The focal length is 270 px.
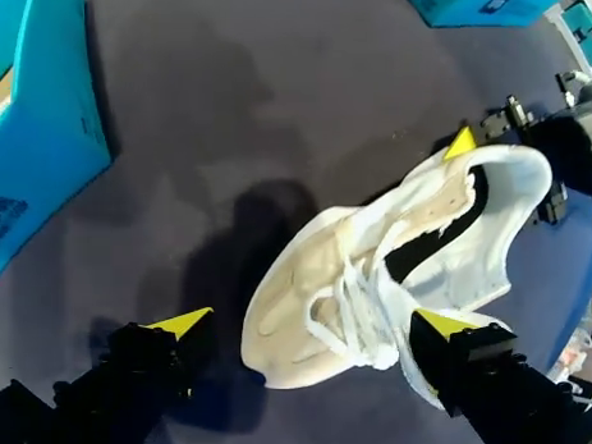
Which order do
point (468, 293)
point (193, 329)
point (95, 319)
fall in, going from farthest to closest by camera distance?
point (95, 319), point (468, 293), point (193, 329)

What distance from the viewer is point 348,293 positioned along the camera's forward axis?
15.4cm

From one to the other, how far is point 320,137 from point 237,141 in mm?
74

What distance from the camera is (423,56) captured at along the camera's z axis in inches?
10.11

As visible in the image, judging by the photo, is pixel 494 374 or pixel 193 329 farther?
pixel 193 329

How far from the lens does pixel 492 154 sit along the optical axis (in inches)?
6.66

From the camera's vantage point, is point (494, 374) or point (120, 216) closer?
point (494, 374)

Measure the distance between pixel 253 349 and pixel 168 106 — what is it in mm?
218

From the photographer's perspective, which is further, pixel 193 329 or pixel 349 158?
pixel 349 158

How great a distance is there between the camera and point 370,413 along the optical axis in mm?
234

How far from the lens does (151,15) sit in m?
0.213

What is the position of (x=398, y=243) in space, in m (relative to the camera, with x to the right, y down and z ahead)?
(0.058, 0.013, 0.147)

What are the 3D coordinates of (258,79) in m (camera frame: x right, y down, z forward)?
(-0.037, -0.133, 0.229)

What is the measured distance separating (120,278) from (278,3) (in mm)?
331

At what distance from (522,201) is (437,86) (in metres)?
0.170

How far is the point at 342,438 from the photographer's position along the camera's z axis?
0.751 feet

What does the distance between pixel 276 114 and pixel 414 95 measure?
154 millimetres

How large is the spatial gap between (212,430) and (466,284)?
0.915 ft

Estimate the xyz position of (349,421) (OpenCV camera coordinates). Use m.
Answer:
(0.053, 0.217, 0.231)

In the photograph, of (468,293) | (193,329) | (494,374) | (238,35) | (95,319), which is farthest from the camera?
(238,35)

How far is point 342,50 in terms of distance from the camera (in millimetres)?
242

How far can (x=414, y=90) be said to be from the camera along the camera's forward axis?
0.252 meters

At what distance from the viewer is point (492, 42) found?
28.2cm
